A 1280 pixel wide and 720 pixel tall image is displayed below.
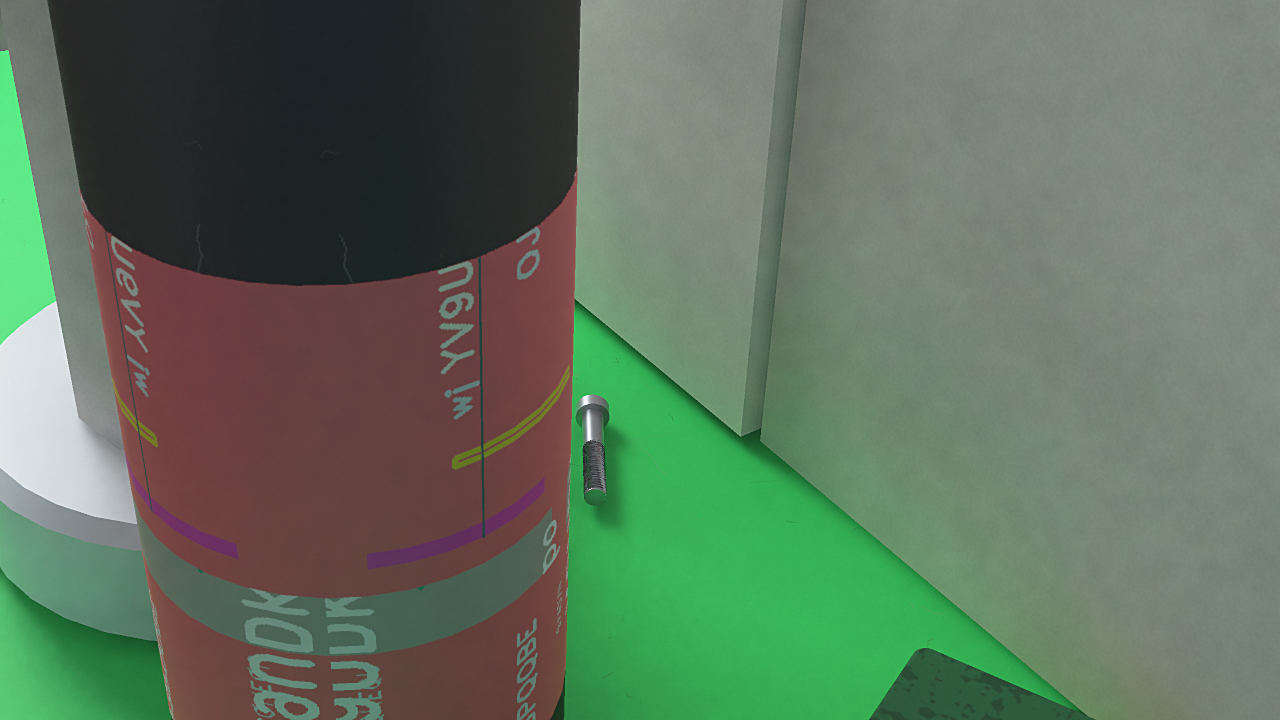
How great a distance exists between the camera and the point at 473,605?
267 mm

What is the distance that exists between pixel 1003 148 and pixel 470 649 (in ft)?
0.498

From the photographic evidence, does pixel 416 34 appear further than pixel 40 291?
No

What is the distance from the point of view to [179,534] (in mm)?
257

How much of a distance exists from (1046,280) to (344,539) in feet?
0.531

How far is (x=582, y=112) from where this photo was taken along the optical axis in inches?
18.01

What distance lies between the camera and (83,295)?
0.354m

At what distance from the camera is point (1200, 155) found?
0.294 m

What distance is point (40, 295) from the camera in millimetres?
491

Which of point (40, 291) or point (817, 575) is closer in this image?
point (817, 575)

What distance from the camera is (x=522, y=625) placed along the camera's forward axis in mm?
280

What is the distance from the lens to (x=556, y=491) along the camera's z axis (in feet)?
0.904

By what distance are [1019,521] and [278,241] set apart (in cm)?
20.5

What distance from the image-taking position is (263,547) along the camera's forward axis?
0.820 feet

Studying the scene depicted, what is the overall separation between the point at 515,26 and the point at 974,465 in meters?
0.194

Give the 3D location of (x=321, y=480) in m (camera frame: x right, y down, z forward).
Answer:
(-0.047, 0.018, 0.241)

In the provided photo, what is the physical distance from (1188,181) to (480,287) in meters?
0.141

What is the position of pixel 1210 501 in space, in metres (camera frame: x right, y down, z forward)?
(0.111, 0.028, 0.316)

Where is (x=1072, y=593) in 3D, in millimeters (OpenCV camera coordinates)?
(95, 51, 357)

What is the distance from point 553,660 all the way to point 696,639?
8.9 cm

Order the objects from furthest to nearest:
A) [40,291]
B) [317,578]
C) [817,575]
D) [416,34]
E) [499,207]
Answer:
[40,291] → [817,575] → [317,578] → [499,207] → [416,34]

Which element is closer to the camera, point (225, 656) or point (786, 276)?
point (225, 656)

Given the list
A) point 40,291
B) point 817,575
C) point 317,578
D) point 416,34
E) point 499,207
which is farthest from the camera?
point 40,291
